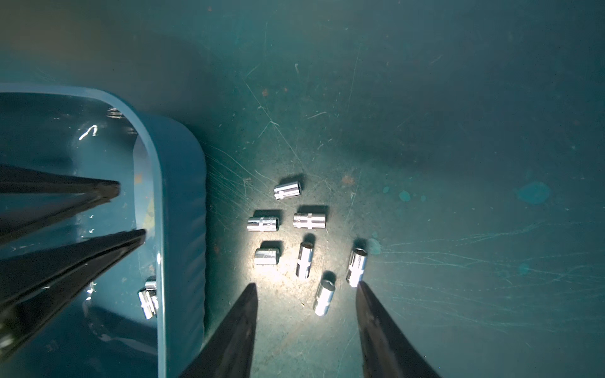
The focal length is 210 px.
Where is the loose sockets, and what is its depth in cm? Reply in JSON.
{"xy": [309, 221], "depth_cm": 17.0}
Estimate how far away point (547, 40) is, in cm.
14.0
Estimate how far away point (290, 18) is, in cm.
16.5
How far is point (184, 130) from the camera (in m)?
0.17
